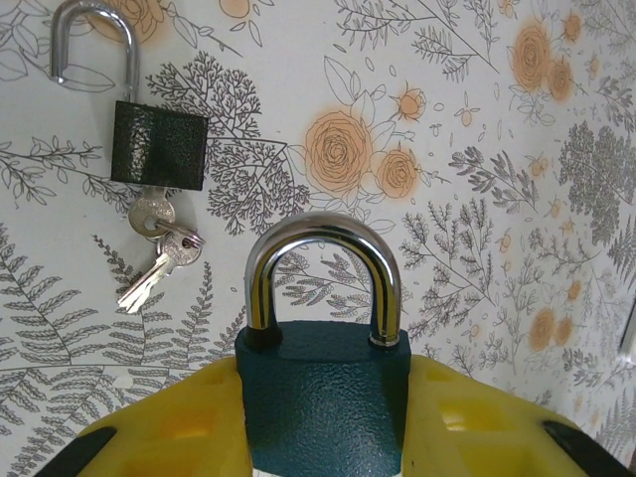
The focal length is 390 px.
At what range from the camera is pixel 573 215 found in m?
0.331

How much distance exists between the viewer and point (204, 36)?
0.498 feet

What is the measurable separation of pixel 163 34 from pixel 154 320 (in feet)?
0.367

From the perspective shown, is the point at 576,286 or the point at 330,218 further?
the point at 576,286

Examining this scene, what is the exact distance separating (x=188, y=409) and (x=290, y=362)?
0.021 m

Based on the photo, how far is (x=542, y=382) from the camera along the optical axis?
0.350 meters

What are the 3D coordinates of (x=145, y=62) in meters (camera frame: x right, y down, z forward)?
(-0.065, -0.066, 0.142)

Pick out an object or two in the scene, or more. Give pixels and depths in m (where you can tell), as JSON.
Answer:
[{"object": "teal padlock", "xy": [323, 417], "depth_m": 0.078}, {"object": "black padlock", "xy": [159, 146], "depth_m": 0.138}, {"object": "small key ring", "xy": [184, 241]}]

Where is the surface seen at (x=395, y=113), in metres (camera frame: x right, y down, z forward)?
(0.040, -0.068, 0.209)

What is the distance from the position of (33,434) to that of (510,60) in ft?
1.050

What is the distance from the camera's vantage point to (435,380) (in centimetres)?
7.8

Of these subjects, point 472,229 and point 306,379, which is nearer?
point 306,379

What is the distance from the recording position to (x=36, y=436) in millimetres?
143

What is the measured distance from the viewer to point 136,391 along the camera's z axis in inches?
6.30

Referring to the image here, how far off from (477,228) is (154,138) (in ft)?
0.687

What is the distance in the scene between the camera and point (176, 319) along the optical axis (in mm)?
164

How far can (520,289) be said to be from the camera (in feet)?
0.998

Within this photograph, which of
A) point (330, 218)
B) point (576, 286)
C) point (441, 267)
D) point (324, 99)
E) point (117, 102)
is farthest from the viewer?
point (576, 286)
